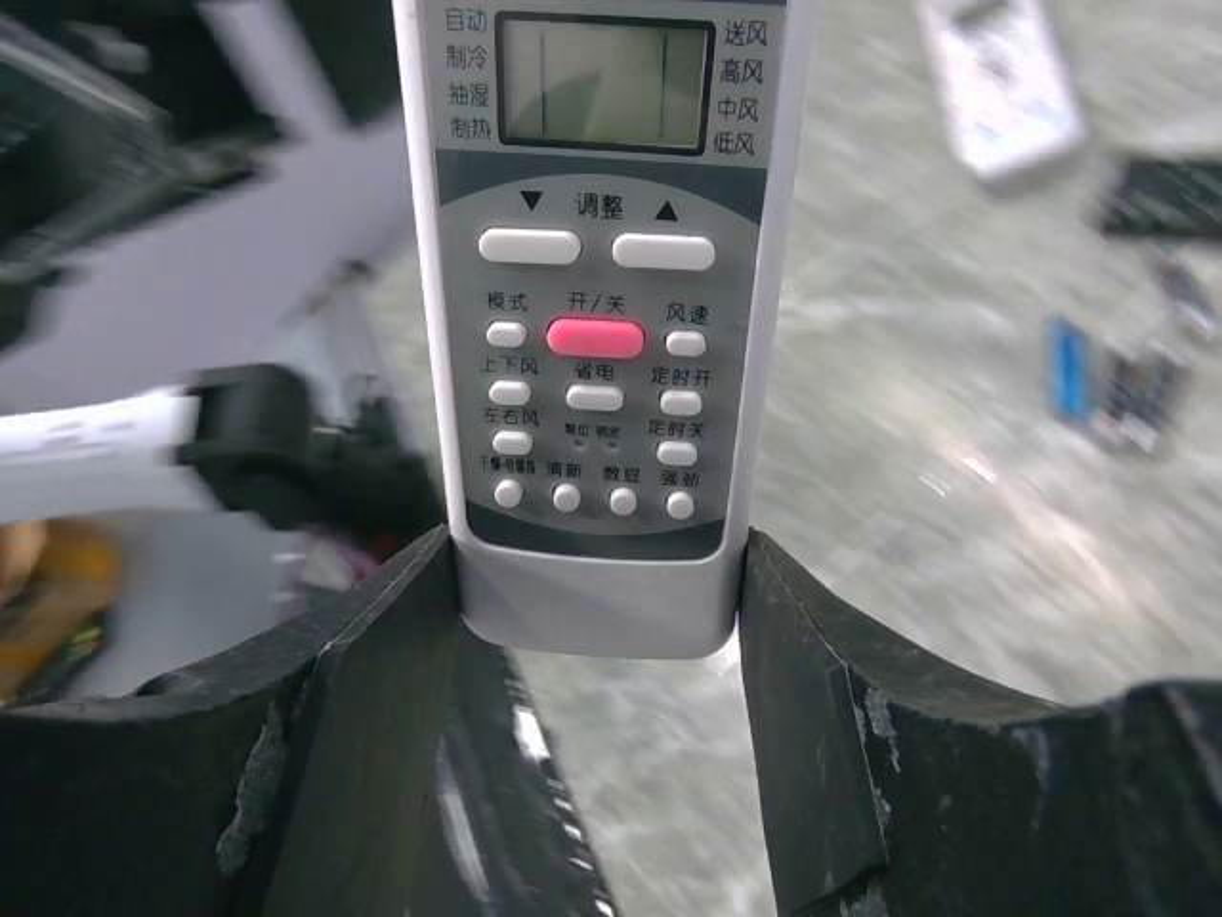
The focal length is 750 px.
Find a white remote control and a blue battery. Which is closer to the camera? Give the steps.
White remote control: pixel (604, 161), depth: about 9.9 cm
Blue battery: pixel (1066, 339), depth: about 32.3 cm
Compare the depths: 9.9 < 32.3
Closer: white remote control
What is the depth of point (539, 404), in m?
0.117
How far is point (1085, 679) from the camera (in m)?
0.279
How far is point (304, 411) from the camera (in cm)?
45.7
